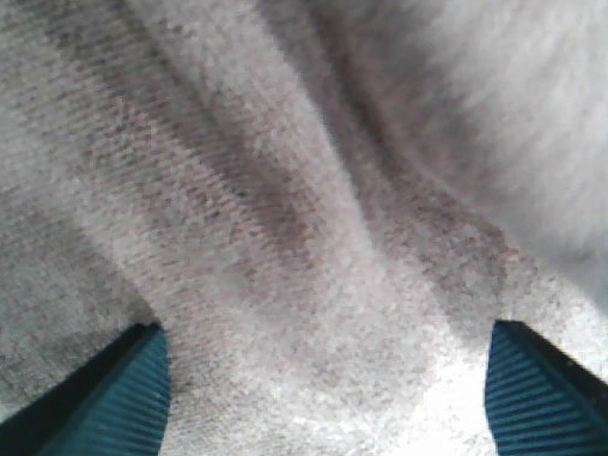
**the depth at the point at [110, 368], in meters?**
~0.098 m

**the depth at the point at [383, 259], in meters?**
~0.119 m

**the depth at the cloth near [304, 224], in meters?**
~0.112 m

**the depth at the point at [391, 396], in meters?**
~0.136 m

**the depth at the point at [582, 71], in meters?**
~0.107 m

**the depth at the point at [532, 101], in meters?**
~0.107 m

